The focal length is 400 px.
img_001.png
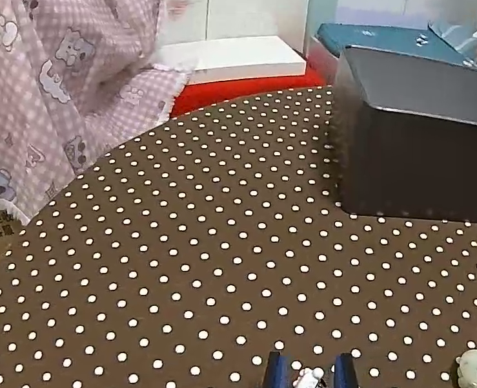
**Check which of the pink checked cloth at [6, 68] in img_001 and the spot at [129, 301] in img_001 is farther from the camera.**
The pink checked cloth at [6, 68] in img_001.

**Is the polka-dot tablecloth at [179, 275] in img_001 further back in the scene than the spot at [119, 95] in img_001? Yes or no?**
No.

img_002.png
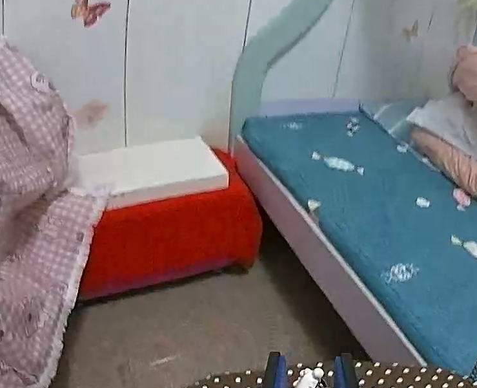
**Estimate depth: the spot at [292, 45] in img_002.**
53.3 inches.

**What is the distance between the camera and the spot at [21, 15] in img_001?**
21.5 inches.

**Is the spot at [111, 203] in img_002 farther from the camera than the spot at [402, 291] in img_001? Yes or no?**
Yes.

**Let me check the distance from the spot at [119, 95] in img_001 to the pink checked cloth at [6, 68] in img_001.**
20.8 inches.

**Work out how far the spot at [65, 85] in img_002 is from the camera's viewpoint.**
45.8 inches.

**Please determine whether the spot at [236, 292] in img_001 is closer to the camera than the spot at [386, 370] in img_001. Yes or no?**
No.

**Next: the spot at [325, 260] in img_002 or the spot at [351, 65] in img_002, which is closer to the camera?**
The spot at [325, 260] in img_002.

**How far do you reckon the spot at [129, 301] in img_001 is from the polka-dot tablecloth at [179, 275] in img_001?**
1.1 inches.

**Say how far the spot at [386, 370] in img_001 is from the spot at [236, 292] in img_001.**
3.0 inches.

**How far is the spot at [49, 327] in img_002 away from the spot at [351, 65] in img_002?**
53.8 inches.

